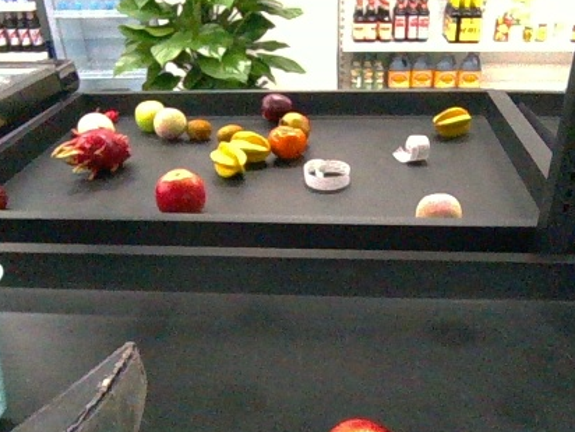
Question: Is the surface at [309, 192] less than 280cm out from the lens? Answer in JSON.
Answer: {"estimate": true}

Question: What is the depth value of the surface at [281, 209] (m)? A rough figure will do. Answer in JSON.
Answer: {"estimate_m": 1.09}

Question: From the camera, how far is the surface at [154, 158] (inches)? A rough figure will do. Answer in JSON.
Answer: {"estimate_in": 53}

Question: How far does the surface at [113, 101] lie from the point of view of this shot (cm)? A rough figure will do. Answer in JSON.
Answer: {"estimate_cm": 163}

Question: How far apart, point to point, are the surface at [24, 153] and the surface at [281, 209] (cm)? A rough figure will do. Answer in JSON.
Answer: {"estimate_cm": 66}

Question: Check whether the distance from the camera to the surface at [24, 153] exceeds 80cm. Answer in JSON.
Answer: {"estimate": true}

